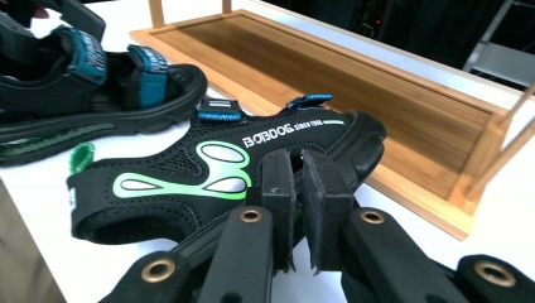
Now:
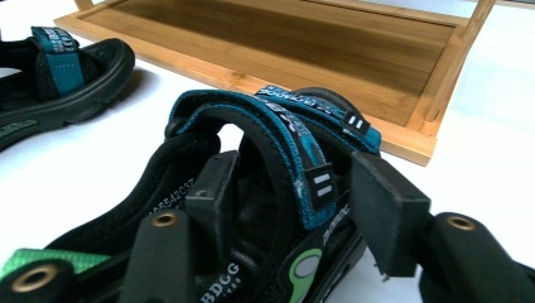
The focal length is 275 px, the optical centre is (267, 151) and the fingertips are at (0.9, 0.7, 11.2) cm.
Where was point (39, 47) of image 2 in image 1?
[138, 65]
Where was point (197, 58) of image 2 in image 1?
[258, 95]
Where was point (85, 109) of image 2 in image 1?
[157, 123]
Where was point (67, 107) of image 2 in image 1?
[143, 119]
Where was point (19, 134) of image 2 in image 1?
[96, 134]
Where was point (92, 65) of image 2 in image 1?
[174, 86]
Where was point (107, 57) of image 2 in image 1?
[184, 81]
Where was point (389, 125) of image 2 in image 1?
[431, 196]
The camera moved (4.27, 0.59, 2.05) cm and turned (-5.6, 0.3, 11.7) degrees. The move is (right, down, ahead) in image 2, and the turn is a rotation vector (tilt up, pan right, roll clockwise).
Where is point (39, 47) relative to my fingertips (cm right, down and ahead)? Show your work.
In image 1: (138, 65)
Lens distortion: small
With the camera's turn undone = (138, 65) rotated by (5.6, -0.3, -11.7) degrees = (114, 64)
Shift in x = 114 - 39 = 75 px
Pixels from centre = 114 - 267 = -153 px
Depth = (focal length * move right - pixels from centre * move ahead) / shift = (275 * 4.27 - (-153) * 2.05) / 75 = (1174.25 - (-313.65)) / 75 = 1487.9 / 75 = 19.8 cm
Right of the camera = (x - centre x) * depth / focal length = (39 - 267) * 19.8 / 275 = -16.4 cm
Down from the camera = (y - centre y) * depth / focal length = (47 - 151) * 19.8 / 275 = -7.5 cm
From the fingertips = (right, down, depth) - fingertips = (-16.4, -7.5, 19.8) - (0.9, 0.7, 11.2) = (-17.3, -8.2, 8.6) cm
Would the fingertips close on that exact spot? no
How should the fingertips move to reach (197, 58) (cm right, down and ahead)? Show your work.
In image 1: (258, 95)
Lens distortion: small
With the camera's turn undone = (258, 95) rotated by (5.6, -0.3, -11.7) degrees = (242, 70)
Shift in x = 242 - 197 = 45 px
Pixels from centre = 242 - 267 = -25 px
Depth = (focal length * move right - pixels from centre * move ahead) / shift = (275 * 4.27 - (-25) * 2.05) / 45 = (1174.25 - (-51.25)) / 45 = 1225.5 / 45 = 27.2 cm
Right of the camera = (x - centre x) * depth / focal length = (197 - 267) * 27.2 / 275 = -6.9 cm
Down from the camera = (y - centre y) * depth / focal length = (58 - 151) * 27.2 / 275 = -9.2 cm
From the fingertips = (right, down, depth) - fingertips = (-6.9, -9.2, 27.2) - (0.9, 0.7, 11.2) = (-7.8, -9.9, 16.0) cm
Would the fingertips close on that exact spot? no
